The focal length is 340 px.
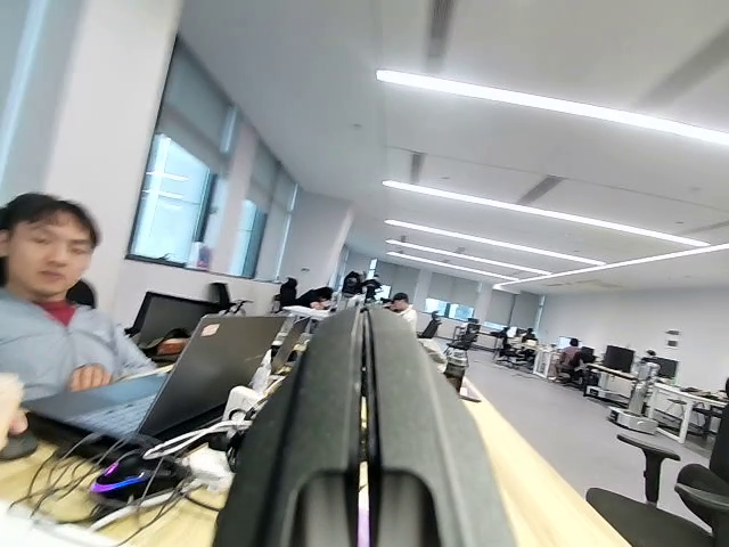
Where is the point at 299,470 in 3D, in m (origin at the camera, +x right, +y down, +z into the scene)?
(-0.010, 0.028, 0.055)

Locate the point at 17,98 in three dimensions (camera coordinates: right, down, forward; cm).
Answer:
(-138.4, -77.2, 133.5)

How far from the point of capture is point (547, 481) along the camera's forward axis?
838 millimetres

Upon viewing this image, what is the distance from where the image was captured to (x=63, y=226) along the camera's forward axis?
33.50 inches

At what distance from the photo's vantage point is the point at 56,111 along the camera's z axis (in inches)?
52.30

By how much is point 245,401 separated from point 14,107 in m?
1.651

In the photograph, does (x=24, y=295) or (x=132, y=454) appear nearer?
(x=132, y=454)

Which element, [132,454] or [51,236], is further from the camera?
[51,236]

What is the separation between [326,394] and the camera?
0.221ft

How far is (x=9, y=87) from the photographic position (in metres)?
1.305

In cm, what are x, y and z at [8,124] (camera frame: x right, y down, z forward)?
(-141.2, -66.3, 133.0)

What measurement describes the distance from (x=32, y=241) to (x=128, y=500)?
2.337ft

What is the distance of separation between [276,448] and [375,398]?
20mm

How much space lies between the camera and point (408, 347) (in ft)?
0.260

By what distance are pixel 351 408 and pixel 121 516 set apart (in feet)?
1.811

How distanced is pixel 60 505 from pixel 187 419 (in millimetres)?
236

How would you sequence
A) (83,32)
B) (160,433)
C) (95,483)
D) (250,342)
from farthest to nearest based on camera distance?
(83,32)
(250,342)
(160,433)
(95,483)

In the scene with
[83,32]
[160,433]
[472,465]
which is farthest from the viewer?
[83,32]

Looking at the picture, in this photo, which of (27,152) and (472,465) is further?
(27,152)

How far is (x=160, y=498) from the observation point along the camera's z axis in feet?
1.559

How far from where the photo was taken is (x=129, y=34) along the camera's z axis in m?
1.520

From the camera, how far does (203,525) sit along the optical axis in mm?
462

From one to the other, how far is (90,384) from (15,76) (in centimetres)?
140.4
